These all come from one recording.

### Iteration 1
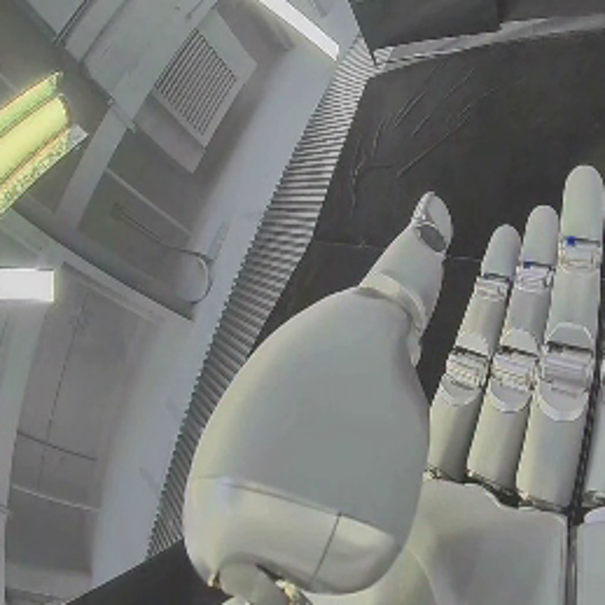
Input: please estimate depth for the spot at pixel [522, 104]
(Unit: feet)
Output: 2.5 feet

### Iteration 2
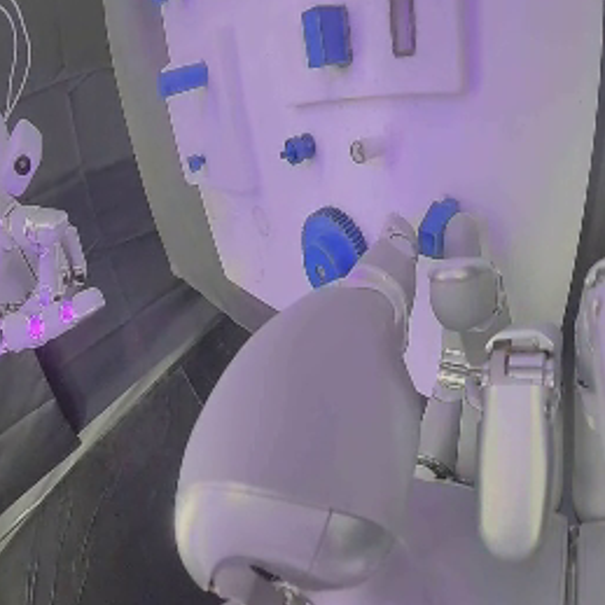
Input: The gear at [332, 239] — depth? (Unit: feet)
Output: 0.6 feet
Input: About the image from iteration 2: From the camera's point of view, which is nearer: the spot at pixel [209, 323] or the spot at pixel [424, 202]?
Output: the spot at pixel [424, 202]
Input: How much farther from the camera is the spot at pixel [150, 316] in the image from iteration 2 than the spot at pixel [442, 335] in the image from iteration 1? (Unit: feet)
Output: 2.2 feet
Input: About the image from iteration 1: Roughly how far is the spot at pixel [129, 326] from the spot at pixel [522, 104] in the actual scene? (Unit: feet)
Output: 7.1 feet
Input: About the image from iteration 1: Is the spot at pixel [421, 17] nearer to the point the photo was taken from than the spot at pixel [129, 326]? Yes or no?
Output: yes
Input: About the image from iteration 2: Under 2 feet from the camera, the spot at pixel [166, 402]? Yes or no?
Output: no
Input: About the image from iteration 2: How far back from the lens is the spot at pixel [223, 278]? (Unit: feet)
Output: 1.5 feet
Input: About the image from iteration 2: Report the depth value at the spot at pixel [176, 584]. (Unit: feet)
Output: 2.1 feet
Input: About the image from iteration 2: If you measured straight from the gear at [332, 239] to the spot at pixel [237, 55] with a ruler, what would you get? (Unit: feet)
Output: 0.4 feet
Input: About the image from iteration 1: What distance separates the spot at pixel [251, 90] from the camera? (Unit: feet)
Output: 6.9 feet
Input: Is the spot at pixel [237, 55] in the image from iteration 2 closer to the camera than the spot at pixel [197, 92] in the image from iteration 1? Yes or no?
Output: yes
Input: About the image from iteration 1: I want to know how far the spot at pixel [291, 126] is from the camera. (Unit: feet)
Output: 6.3 feet
